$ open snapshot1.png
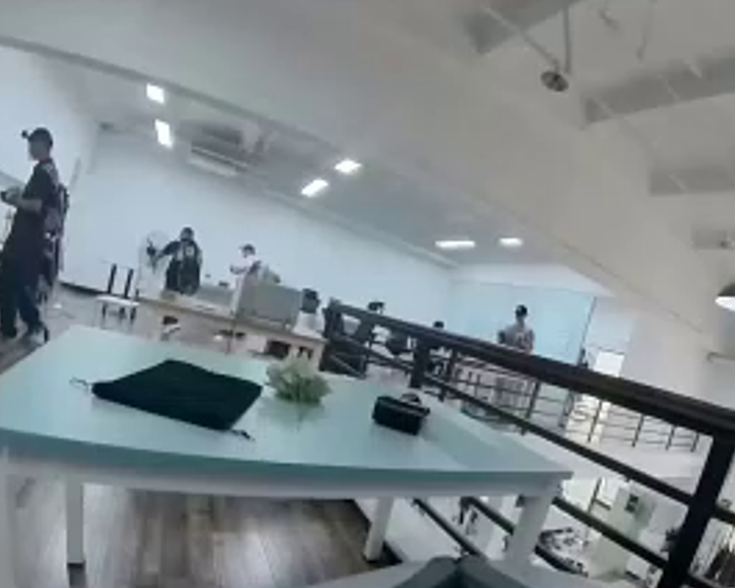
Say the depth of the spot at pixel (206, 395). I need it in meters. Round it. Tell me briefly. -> About 0.8 meters from the camera.
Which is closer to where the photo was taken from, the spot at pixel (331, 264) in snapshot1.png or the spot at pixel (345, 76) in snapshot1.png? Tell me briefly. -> The closer one is the spot at pixel (345, 76) in snapshot1.png.
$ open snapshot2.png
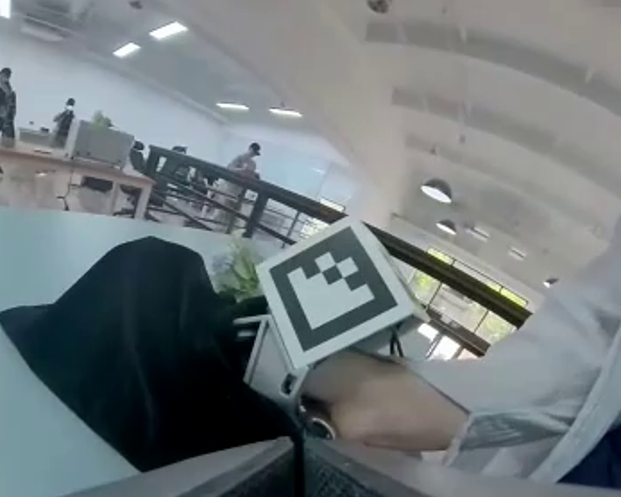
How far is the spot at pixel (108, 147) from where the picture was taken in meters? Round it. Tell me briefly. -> 1.6 meters.
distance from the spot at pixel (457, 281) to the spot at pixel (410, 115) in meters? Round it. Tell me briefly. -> Somewhere around 5.1 meters.
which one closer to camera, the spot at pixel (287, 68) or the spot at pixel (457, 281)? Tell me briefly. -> The spot at pixel (457, 281) is nearer the lens.
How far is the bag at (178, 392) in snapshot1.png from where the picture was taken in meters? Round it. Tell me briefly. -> Depth: 0.8 meters.
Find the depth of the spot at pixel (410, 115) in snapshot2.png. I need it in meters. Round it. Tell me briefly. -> Maybe 5.0 meters.
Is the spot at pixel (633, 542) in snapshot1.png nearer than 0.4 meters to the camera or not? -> No.
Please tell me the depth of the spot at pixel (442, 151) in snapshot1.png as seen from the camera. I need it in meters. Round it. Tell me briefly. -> Approximately 3.5 meters.
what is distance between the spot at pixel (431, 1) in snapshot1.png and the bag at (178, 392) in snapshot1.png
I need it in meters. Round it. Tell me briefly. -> Somewhere around 3.7 meters.
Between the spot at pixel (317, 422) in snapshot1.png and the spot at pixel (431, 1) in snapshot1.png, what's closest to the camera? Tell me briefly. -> The spot at pixel (317, 422) in snapshot1.png.
